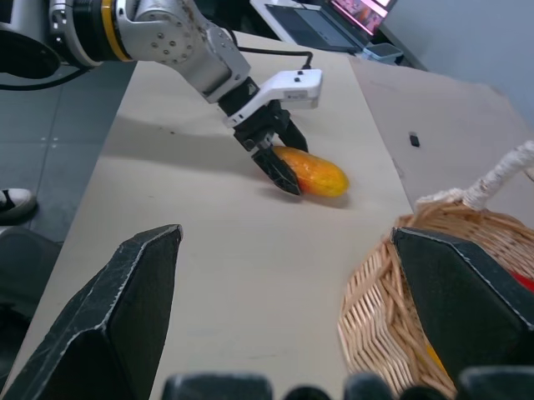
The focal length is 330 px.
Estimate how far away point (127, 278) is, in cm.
6.5
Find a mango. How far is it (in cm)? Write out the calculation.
Pixel: (321, 178)
Edges: (302, 190), (315, 157)
Span in pixels = sqrt((315 - 302)^2 + (190 - 157)^2) = 35 px
Physical span: about 4.3 cm
Distance from the camera = focal length * physical span / span in pixels = 330 * 4.3 / 35 = 40.5 cm
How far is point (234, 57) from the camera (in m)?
0.336
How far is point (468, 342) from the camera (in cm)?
7.0
